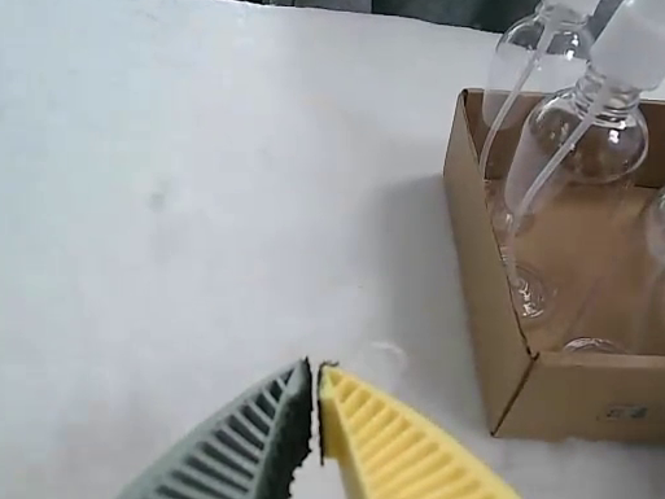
Please tell me the depth of pixel (113, 324) as seen from the camera. Give it in millimetres. Roughly is fine.
232
camera distance: pixel (418, 44) less than pixel (637, 368)?
No
Is it pixel (113, 185) or pixel (494, 325) that's closer to the camera?
pixel (494, 325)
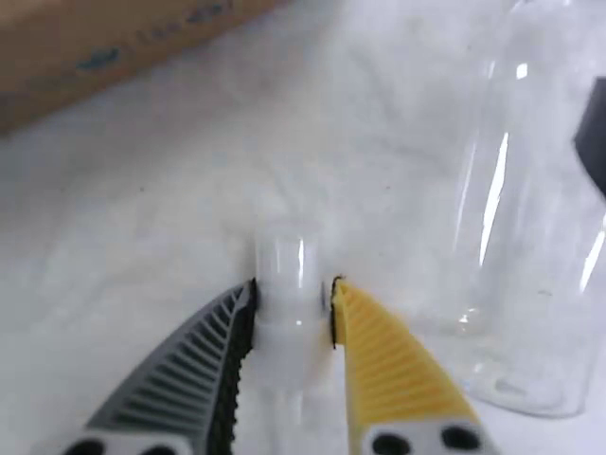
Please tell me the depth of pixel (323, 218) as seen from the camera. Give it in millimetres. Roughly is fine.
126
Is it pixel (430, 432) or pixel (360, 188) that's closer to the camera?
pixel (430, 432)
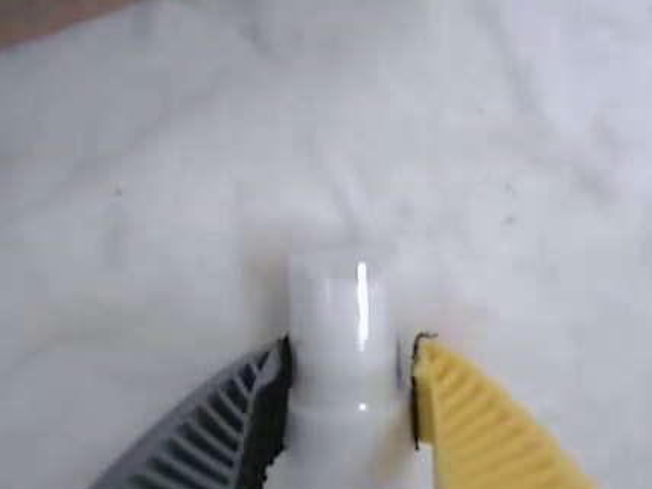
Please tell me the depth of pixel (270, 369) as seen from the camera. Give it in millimetres. Roughly is fine.
117
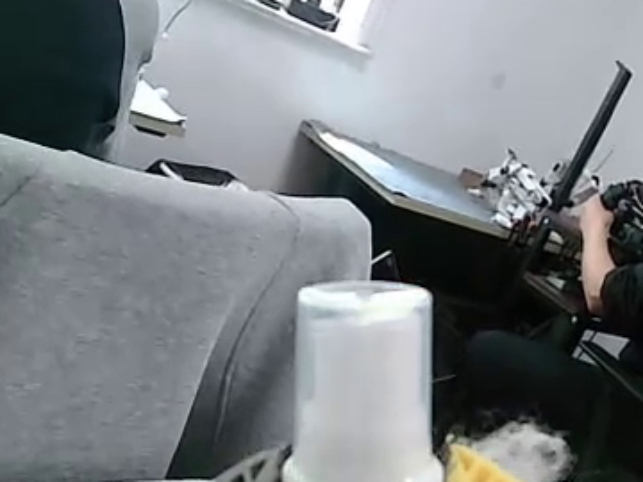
Please tell me the depth of pixel (449, 70) as seen from the camera. Give it in millimetres. Roughly is fine.
2841
